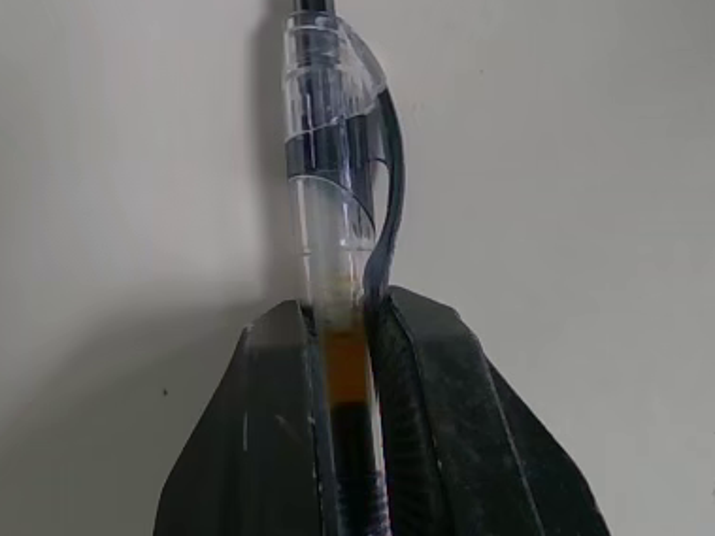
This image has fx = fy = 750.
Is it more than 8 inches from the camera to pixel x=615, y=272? No
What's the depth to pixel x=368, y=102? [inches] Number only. 4
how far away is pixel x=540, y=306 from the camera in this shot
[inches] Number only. 4
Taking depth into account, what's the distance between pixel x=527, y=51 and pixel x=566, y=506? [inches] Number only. 3
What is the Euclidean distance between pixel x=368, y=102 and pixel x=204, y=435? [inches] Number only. 2
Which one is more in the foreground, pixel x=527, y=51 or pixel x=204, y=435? pixel x=204, y=435
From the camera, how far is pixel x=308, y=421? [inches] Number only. 3
